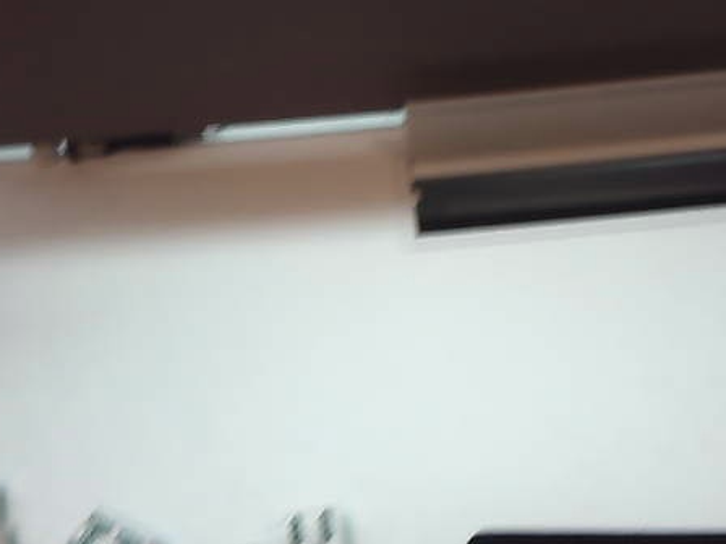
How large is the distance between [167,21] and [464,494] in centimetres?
41.3

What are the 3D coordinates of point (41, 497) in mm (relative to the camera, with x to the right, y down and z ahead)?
(-195, 139, 464)

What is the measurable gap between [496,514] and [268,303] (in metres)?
0.230

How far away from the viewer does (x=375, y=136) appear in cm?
66.8

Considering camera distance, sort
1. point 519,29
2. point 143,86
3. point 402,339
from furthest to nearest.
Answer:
point 143,86 > point 519,29 > point 402,339

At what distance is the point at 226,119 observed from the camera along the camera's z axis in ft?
2.154

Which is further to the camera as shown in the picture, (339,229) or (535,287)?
(339,229)

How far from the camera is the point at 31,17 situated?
58.5 centimetres

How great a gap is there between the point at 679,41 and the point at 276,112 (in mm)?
342

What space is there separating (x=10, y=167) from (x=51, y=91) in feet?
0.338

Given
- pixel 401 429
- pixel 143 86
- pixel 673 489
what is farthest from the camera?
pixel 143 86

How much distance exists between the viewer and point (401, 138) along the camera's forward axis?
661 millimetres

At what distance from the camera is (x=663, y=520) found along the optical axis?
0.396 m

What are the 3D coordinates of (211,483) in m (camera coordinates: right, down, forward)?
(-0.092, 0.130, 0.454)

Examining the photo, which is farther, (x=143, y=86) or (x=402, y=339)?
(x=143, y=86)

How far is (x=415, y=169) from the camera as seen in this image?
63.2cm

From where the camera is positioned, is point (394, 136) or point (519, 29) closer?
point (519, 29)

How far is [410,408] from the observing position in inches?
18.51

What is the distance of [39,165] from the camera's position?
0.696 metres

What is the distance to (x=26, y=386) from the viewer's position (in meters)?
0.526

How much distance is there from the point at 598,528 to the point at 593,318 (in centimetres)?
15.4

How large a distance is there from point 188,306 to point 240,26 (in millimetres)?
219

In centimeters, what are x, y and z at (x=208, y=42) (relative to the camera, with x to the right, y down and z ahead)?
(-11.9, -17.8, 60.0)
